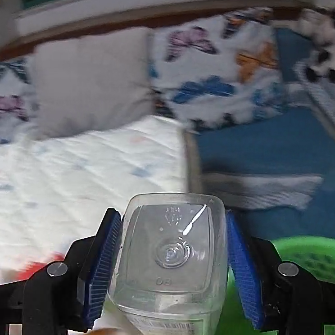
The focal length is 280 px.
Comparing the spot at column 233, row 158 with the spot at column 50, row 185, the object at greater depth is the spot at column 233, row 158.
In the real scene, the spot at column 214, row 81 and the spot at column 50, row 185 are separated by 819mm, point to point.
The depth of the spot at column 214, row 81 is 1102mm.
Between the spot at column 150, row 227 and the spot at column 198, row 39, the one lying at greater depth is the spot at column 198, row 39.
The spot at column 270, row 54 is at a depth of 1086mm.
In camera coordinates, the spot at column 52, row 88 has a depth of 1190mm.
